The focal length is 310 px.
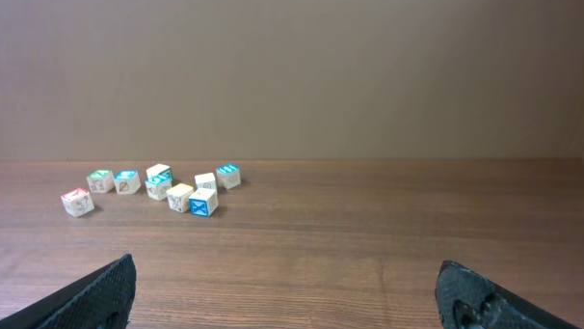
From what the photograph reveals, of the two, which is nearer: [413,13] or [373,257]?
[373,257]

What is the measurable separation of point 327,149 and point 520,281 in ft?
1.247

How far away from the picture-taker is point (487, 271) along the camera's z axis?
353mm

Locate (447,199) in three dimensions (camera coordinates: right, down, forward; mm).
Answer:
(244, 54, 493)

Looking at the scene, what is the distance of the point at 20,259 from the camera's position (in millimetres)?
385

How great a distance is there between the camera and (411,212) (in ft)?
1.514

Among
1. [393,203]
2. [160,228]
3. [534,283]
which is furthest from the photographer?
[393,203]

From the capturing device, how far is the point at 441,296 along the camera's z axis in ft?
0.306

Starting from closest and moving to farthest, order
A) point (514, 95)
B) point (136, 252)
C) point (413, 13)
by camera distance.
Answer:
point (136, 252), point (413, 13), point (514, 95)

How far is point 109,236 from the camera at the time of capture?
0.423 metres

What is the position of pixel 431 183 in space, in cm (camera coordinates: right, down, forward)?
(23.9, 3.3, 54.0)

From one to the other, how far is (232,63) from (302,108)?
15.4 cm

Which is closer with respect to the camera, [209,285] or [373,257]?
[209,285]

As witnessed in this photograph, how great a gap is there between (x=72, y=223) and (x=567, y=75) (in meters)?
0.855

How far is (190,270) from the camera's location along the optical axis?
36.2cm

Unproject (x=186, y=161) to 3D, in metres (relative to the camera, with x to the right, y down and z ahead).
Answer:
(-0.222, -0.006, 0.652)

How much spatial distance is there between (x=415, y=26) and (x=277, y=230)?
0.413 metres

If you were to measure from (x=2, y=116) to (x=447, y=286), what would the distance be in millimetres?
854

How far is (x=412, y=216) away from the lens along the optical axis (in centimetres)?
45.4

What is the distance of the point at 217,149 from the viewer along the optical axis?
2.121 feet

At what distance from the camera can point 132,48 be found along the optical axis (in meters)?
0.562

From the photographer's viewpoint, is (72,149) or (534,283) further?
(72,149)

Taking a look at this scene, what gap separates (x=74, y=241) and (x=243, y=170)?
29.1 cm
